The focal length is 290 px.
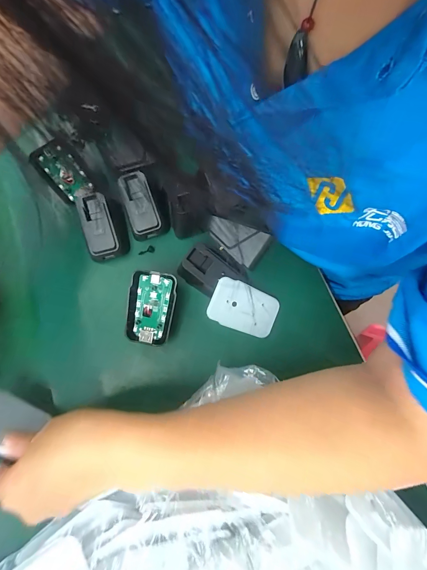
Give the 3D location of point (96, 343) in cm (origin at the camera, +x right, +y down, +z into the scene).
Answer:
(-12.8, 6.2, 32.5)

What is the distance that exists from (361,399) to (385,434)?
0.066 ft

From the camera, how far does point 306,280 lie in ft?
1.03

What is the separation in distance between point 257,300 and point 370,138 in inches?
6.93

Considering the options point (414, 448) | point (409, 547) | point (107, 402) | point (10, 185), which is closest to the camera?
point (414, 448)

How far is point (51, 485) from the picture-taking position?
7.61 inches

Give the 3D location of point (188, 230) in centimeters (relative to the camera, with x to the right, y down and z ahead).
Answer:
(-2.8, -6.1, 31.8)

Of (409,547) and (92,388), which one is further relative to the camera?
(92,388)

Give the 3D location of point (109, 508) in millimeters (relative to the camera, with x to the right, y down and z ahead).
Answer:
(-80, 171, 236)

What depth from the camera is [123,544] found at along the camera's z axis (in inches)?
9.15

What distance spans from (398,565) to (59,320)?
0.35 meters

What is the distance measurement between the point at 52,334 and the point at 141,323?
110 mm

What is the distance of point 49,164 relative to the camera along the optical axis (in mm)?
312

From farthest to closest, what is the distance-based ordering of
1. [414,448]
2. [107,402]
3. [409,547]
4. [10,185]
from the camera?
[10,185] → [107,402] → [409,547] → [414,448]

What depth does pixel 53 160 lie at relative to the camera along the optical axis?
313 mm

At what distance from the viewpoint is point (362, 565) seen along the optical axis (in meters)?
0.20

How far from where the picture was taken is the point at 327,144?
15.9 cm

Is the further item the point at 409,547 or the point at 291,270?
the point at 291,270

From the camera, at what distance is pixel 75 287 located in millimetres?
332

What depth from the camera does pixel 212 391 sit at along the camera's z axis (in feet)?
0.85

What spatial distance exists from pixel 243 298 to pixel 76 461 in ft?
0.59

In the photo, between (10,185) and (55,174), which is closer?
(55,174)
